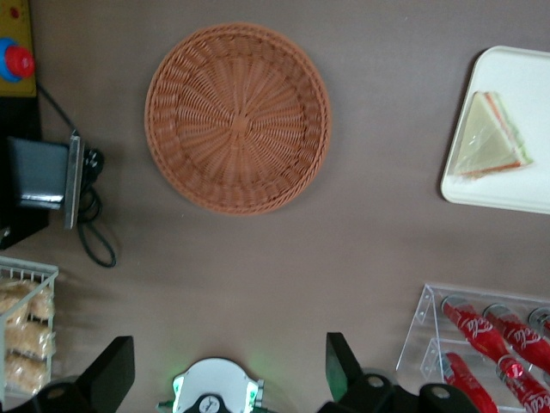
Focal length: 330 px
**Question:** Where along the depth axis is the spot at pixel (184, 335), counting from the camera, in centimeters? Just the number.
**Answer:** 71.1

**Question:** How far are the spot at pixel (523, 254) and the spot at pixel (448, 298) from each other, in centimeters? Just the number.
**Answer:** 17.0

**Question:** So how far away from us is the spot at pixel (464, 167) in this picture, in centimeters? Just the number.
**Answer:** 60.5

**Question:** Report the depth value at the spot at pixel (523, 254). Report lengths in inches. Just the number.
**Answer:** 26.1

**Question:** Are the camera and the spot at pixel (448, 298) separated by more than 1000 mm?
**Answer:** no

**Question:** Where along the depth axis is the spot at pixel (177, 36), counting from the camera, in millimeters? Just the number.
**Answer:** 533

